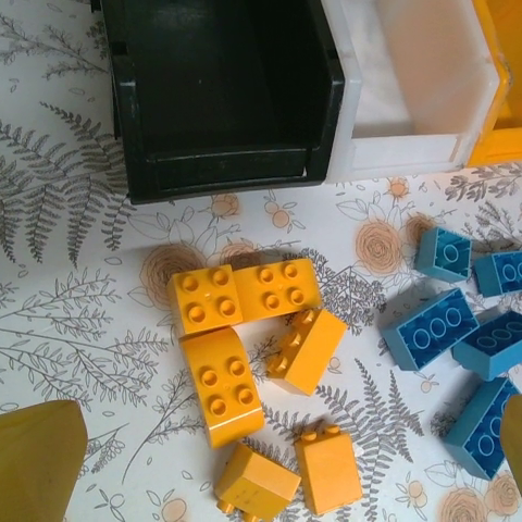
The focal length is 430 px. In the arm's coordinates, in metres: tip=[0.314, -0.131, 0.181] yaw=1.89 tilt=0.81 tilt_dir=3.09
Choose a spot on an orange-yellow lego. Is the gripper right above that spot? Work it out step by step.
Orange-yellow lego: at (215, 356)
Going straight down, the gripper lands at: (194, 399)
Offset right in the image ≈ 0.010 m
Offset up in the image ≈ 0.023 m
Image right, in the arm's axes = (cos(yaw), sin(yaw)) = (cos(1.89), sin(1.89)) = (-0.314, 0.949)
Image up, in the arm's axes = (-sin(yaw), cos(yaw)) = (-0.949, -0.314)
Move = offset right × image right + offset up × image up = 0.010 × (-0.314, 0.949) + 0.023 × (-0.949, -0.314) = (-0.025, 0.002) m
Target = tip + move = (0.314, -0.131) + (-0.025, 0.002) = (0.289, -0.129) m
Distance to move = √((-0.025)² + 0.002²) = 0.025 m
Lined up (within 0.02 m)? 0.025 ≥ 0.02, so no
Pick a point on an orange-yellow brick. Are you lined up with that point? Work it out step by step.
Orange-yellow brick: at (308, 348)
Going straight down, the gripper lands at: (194, 399)
Offset right in the image ≈ 0.060 m
Offset up in the image ≈ 0.026 m
Image right, in the arm's axes = (cos(yaw), sin(yaw)) = (cos(1.89), sin(1.89)) = (-0.314, 0.949)
Image up, in the arm's axes = (-sin(yaw), cos(yaw)) = (-0.949, -0.314)
Move = offset right × image right + offset up × image up = 0.060 × (-0.314, 0.949) + 0.026 × (-0.949, -0.314) = (-0.044, 0.049) m
Target = tip + move = (0.314, -0.131) + (-0.044, 0.049) = (0.270, -0.082) m
Distance to move = √((-0.044)² + 0.049²) = 0.066 m
Lined up (within 0.02 m)? 0.066 ≥ 0.02, so no
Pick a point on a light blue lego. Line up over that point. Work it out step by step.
Light blue lego: at (472, 440)
Going straight down, the gripper lands at: (194, 399)
Offset right in the image ≈ 0.185 m
Offset up in the image ≈ -0.031 m
Image right, in the arm's axes = (cos(yaw), sin(yaw)) = (cos(1.89), sin(1.89)) = (-0.314, 0.949)
Image up, in the arm's axes = (-sin(yaw), cos(yaw)) = (-0.949, -0.314)
Move = offset right × image right + offset up × image up = 0.185 × (-0.314, 0.949) + (-0.031) × (-0.949, -0.314) = (-0.029, 0.185) m
Target = tip + move = (0.314, -0.131) + (-0.029, 0.185) = (0.285, 0.054) m
Distance to move = √((-0.029)² + 0.185²) = 0.187 m
Lined up before the move (within 0.02 m)? 0.187 ≥ 0.02, so no
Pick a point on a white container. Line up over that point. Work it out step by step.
White container: at (419, 70)
Going straight down, the gripper lands at: (194, 399)
Offset right in the image ≈ 0.158 m
Offset up in the image ≈ 0.243 m
Image right, in the arm's axes = (cos(yaw), sin(yaw)) = (cos(1.89), sin(1.89)) = (-0.314, 0.949)
Image up, in the arm's axes = (-sin(yaw), cos(yaw)) = (-0.949, -0.314)
Move = offset right × image right + offset up × image up = 0.158 × (-0.314, 0.949) + 0.243 × (-0.949, -0.314) = (-0.280, 0.074) m
Target = tip + move = (0.314, -0.131) + (-0.280, 0.074) = (0.034, -0.057) m
Distance to move = √((-0.280)² + 0.074²) = 0.290 m
Lined up before the move (within 0.02 m)? 0.290 ≥ 0.02, so no
